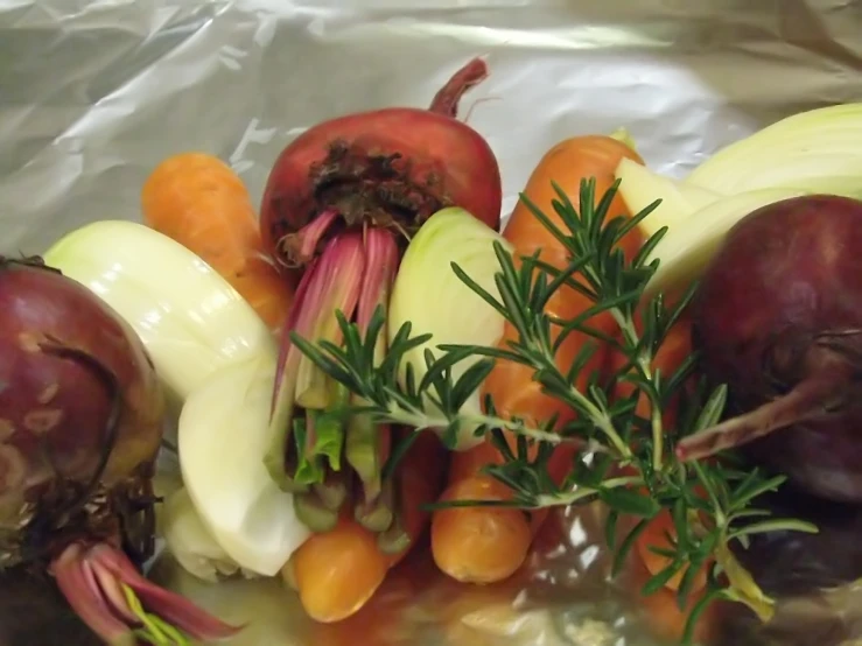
Quick question, how long is the beet stem at (373, 299)? I need it in centimetres. Leave out the unit.
7.9
I'm about to grab the red beet at (359, 254). How wide is it? I need it in centimetres. Leave out the unit.
7.2
What is the maximum extent of the whole carrot at (516, 381)? I need it in centimetres. Leave out the unit.
13.6
Give me the range from the camera to the rosemary stem at (465, 419). I need it in centimetres. Leave out the unit.
39.9
How long is it, the red beet at (359, 254)? I need it in centimetres. Leave out the unit.
14.9
